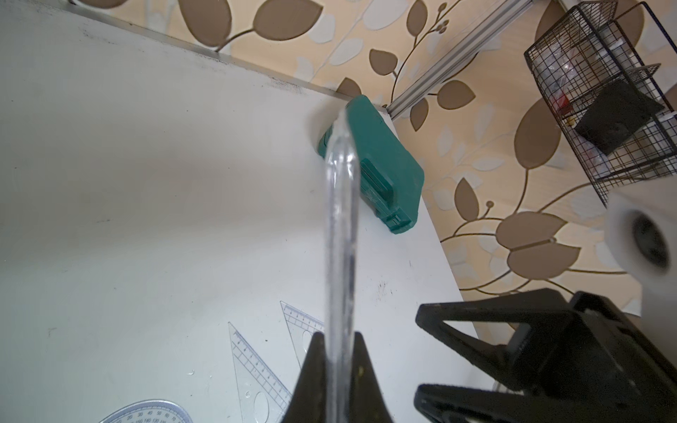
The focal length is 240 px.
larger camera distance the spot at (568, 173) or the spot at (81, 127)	spot at (568, 173)
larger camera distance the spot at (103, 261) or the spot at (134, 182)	spot at (134, 182)
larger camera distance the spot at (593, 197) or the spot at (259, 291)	spot at (593, 197)
